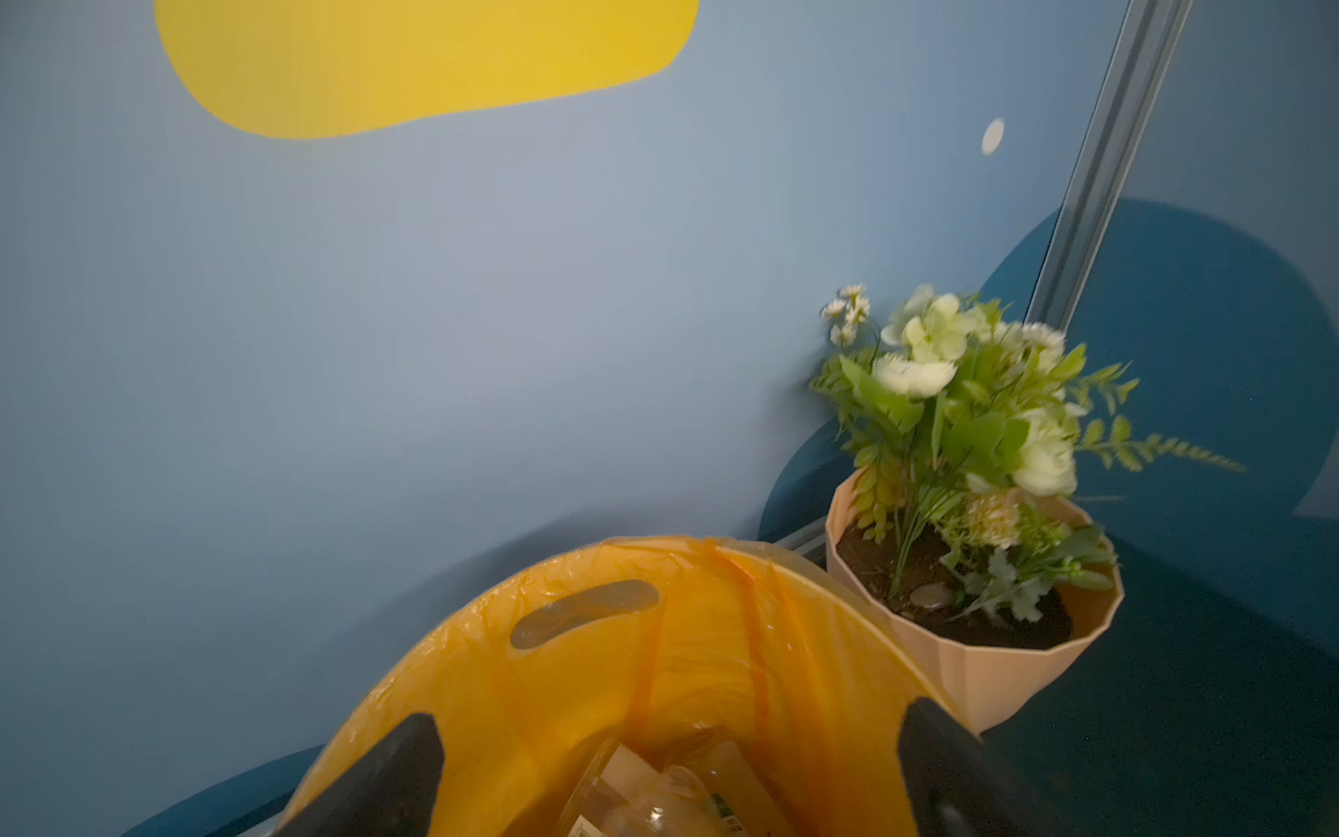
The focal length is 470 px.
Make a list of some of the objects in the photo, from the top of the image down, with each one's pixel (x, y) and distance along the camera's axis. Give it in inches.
1. potted plant: [963, 425]; 12.1 in
2. yellow trash bin: [647, 644]; 10.9 in

